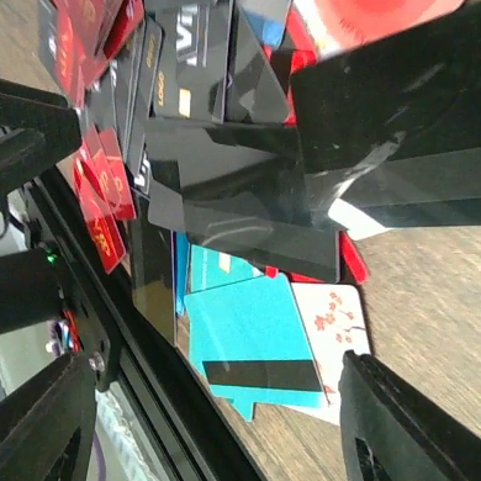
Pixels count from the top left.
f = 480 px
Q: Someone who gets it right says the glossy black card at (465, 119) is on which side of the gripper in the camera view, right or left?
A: right
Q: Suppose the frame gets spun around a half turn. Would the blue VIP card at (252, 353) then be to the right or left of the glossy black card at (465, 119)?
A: right
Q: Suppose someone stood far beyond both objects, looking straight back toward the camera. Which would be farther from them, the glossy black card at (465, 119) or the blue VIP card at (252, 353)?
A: the glossy black card
